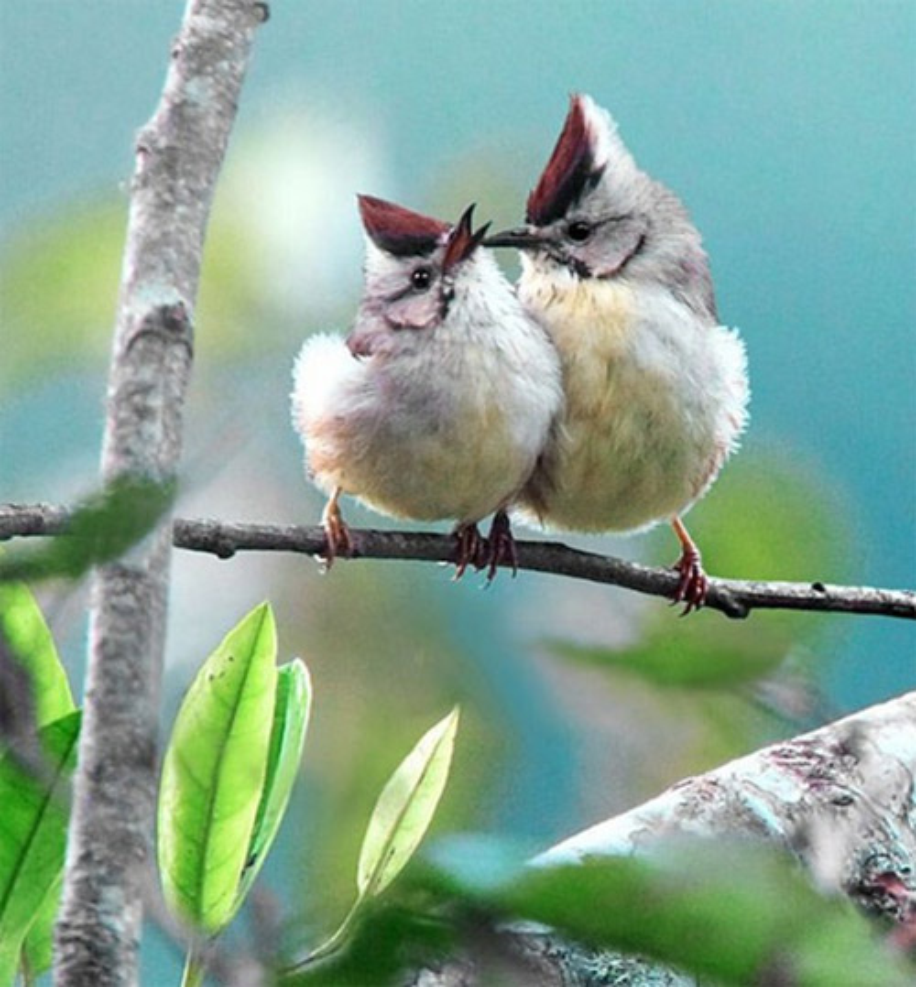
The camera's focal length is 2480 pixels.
1. How far does the camera sit from point <915, 791>? A rough figure will do.
The depth is 40 cm.
2. Compute the depth of the bird at <627, 347> in camera coordinates. A rough figure will do.
53 cm.
3. What's the distance to point <169, 394> from the camera position? A rough figure will do.
26 cm or so.
4. how far apart point <411, 804> and the bird at <627, 347>
A rough figure will do.
Somewhere around 20 cm.
